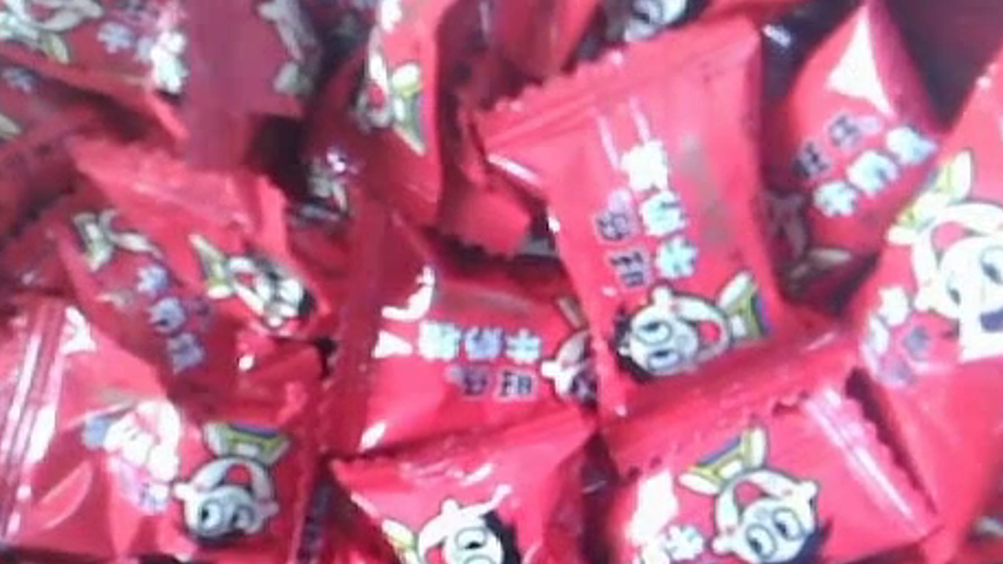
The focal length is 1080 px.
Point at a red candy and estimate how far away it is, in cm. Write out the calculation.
Position in the image: (659, 235)
Opposite edges: (606, 57), (737, 350)
Span in the image = sqrt((737 - 606)^2 + (350 - 57)^2) = 321 px
Real span ≈ 3.3 cm
Depth = focal length * real span / span in the image = 1080 * 3.3 / 321 = 11.1 cm
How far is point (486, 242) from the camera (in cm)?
12.5
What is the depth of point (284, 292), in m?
0.122
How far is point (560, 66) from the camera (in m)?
0.115
